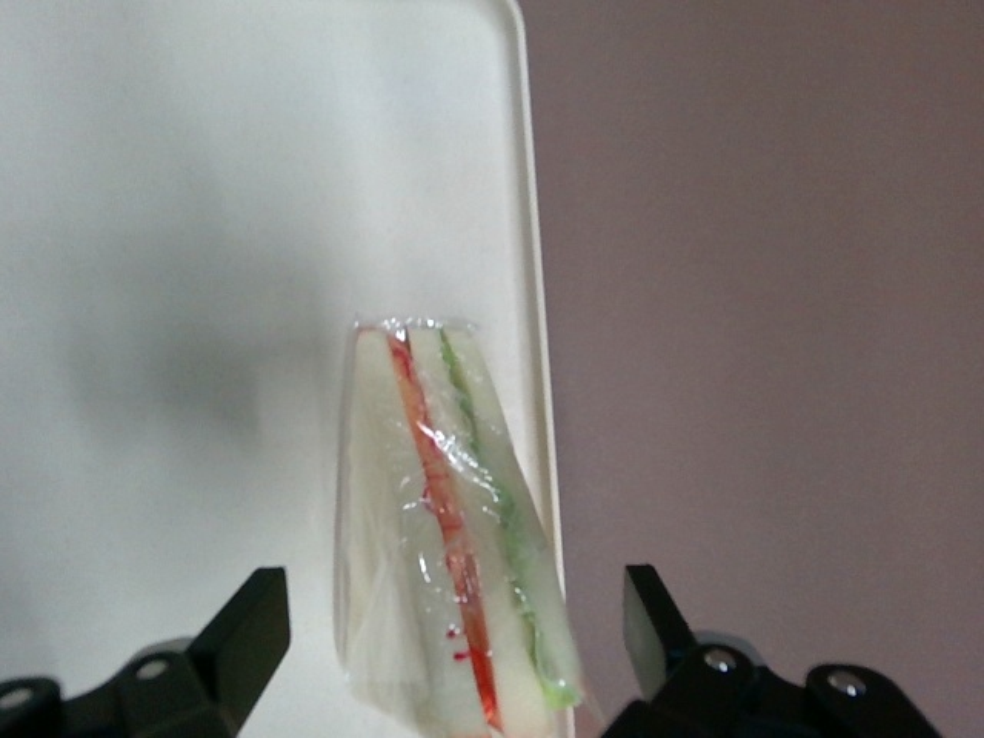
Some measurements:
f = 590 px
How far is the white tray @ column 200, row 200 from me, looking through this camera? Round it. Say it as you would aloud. twenty-two centimetres
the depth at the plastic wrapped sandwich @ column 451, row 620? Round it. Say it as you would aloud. nineteen centimetres
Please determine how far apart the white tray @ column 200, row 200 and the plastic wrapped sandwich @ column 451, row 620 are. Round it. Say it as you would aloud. eighteen centimetres
